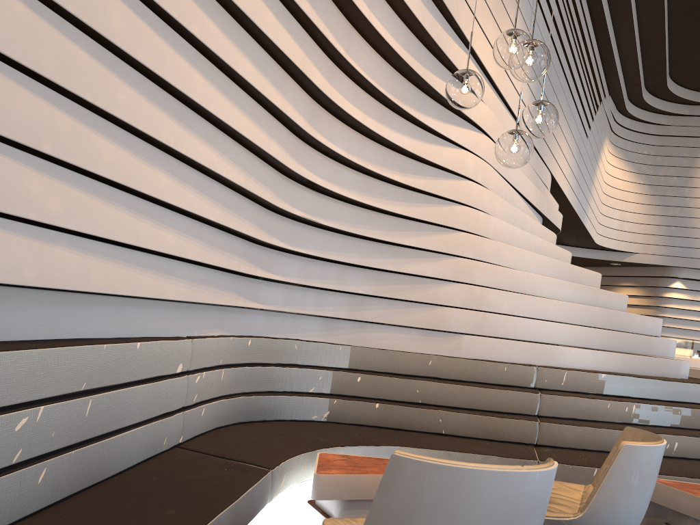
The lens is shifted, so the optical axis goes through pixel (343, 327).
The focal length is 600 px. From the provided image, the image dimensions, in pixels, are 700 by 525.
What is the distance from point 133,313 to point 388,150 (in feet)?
6.43

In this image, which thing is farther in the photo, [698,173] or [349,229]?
[698,173]

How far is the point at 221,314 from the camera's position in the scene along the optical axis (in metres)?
3.35

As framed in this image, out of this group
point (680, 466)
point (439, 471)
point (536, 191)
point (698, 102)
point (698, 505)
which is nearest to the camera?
point (439, 471)

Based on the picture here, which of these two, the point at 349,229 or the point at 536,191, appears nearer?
the point at 349,229

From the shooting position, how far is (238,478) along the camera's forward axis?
8.36 feet

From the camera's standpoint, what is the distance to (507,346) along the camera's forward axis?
14.7 ft

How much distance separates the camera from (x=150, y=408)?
2565 millimetres

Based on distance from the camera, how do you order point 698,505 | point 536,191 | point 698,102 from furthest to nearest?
point 698,102, point 536,191, point 698,505

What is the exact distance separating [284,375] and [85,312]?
6.10 ft

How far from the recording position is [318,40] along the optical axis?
2.77 meters

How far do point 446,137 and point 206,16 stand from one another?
87.3 inches

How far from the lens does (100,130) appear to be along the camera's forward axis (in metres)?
1.81

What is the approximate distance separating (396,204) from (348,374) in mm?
1177

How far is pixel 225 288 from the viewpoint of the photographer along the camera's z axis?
10.3ft

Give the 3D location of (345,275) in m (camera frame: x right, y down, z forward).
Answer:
(0.02, -0.35, 3.97)

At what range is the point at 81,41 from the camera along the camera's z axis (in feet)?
5.40

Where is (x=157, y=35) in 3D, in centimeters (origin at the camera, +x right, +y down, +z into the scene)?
(-59, -92, 191)

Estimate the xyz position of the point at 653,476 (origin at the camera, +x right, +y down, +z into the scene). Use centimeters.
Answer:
(126, 60, 245)

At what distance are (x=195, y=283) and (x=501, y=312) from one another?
2561 millimetres

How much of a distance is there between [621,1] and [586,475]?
6.55m

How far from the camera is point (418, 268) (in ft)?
13.6

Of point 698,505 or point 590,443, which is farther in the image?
point 590,443
